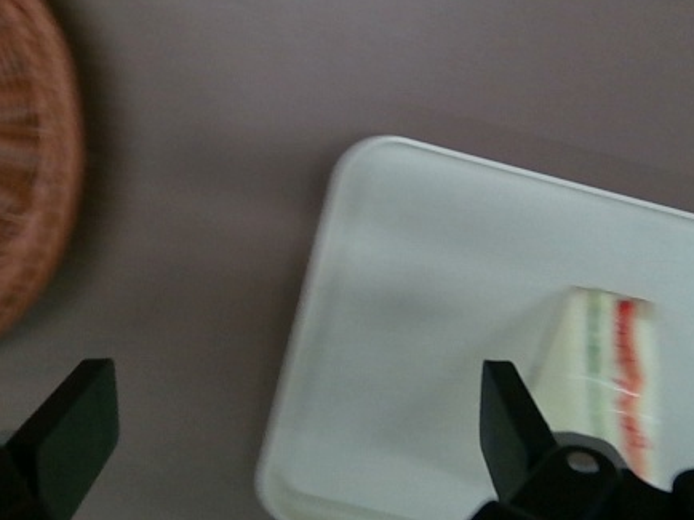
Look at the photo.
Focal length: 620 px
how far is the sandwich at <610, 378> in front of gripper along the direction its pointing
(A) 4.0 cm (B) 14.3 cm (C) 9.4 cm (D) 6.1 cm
(B) 14.3 cm
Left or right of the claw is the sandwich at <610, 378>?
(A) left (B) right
(B) right
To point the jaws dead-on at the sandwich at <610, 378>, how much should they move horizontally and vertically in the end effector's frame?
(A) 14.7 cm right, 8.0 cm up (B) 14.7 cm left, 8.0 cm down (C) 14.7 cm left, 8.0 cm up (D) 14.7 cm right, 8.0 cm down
(D) 14.7 cm right, 8.0 cm down
